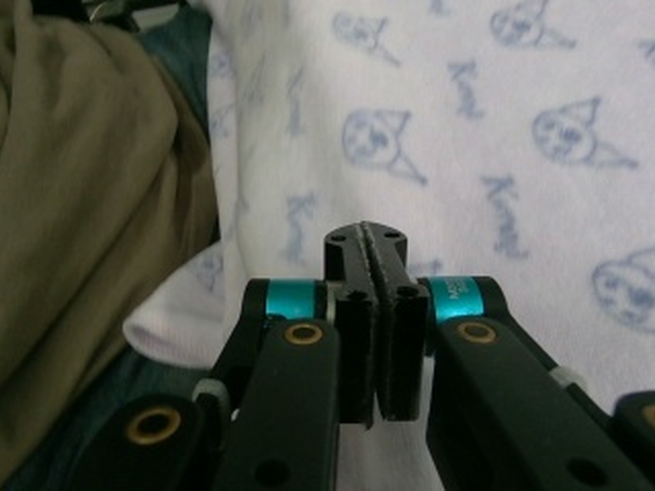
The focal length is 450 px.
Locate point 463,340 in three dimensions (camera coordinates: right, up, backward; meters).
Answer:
(0.021, -0.015, -0.070)

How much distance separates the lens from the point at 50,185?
0.651 ft

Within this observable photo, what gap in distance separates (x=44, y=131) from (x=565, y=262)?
222 mm

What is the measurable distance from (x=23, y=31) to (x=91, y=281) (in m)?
0.138

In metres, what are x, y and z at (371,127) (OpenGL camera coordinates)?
(0.016, 0.044, -0.166)

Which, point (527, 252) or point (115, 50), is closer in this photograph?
point (527, 252)

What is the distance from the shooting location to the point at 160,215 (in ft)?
0.770

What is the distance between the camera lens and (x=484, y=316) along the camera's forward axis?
0.272 ft

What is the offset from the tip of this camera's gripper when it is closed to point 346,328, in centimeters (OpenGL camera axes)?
(-0.2, -0.9, 3.1)

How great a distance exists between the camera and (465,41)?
176 mm

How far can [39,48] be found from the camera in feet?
0.730

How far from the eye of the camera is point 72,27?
0.841 feet

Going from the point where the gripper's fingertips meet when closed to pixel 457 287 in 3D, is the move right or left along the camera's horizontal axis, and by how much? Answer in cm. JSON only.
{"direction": "right", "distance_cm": 1.9}

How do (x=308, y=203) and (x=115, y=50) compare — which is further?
(x=115, y=50)

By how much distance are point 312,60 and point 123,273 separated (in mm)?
136

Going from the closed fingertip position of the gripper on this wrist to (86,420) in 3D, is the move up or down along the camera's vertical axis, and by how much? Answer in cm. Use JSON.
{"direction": "down", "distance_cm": 7.6}

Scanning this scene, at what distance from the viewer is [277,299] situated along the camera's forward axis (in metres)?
0.087

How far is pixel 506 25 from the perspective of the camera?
0.174 meters

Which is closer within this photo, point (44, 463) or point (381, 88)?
point (381, 88)

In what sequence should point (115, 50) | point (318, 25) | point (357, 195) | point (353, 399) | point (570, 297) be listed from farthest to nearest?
point (115, 50) > point (318, 25) > point (357, 195) > point (570, 297) > point (353, 399)

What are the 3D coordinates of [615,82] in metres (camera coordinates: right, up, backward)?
(0.101, 0.057, -0.158)

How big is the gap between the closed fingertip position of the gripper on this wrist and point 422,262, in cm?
3.7

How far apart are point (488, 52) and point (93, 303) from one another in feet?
0.674

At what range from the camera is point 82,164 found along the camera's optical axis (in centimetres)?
21.0

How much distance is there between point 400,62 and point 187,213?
14.2cm

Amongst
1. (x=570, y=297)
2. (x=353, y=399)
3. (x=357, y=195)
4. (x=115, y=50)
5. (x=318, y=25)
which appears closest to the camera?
(x=353, y=399)

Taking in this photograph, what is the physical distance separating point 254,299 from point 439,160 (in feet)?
0.329
